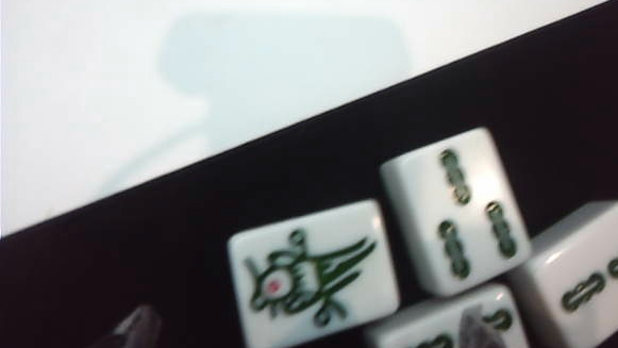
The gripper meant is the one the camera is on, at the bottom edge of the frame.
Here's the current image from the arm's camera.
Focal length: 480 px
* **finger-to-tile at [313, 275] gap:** 43 millimetres.
